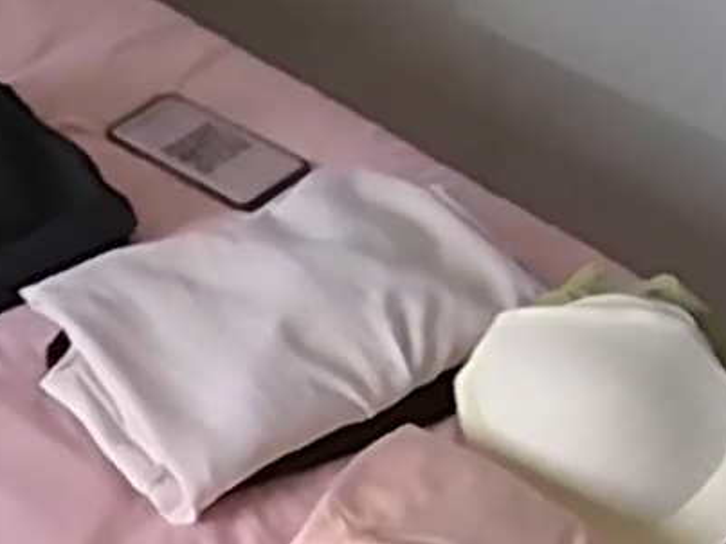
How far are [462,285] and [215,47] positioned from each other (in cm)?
47.3

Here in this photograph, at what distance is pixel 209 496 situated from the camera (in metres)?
0.841

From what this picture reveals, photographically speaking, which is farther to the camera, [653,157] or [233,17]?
[233,17]

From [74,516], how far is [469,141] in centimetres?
113.9

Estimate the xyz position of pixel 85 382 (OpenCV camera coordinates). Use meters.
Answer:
(-0.170, 0.068, 0.897)

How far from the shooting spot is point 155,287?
962 mm

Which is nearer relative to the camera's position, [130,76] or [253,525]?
[253,525]

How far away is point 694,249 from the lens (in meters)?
1.651

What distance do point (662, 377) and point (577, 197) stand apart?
0.934 m

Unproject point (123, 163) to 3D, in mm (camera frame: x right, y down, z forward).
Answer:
(-190, -86, 1163)

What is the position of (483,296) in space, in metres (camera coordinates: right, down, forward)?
(0.077, 0.016, 0.919)

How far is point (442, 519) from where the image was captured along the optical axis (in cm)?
77.7

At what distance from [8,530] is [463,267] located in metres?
0.330

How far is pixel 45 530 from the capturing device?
84.3 centimetres

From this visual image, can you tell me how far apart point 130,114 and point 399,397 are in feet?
1.443

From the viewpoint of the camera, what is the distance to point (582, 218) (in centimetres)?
175.5

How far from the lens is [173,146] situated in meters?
1.175

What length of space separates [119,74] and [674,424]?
61.2 cm

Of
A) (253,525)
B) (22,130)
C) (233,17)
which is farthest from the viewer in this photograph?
(233,17)

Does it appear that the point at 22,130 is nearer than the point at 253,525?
No

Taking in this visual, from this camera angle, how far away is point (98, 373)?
35.23 inches

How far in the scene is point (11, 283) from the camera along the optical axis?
3.283 feet

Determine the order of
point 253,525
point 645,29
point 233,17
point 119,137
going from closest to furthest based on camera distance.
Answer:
1. point 253,525
2. point 119,137
3. point 645,29
4. point 233,17
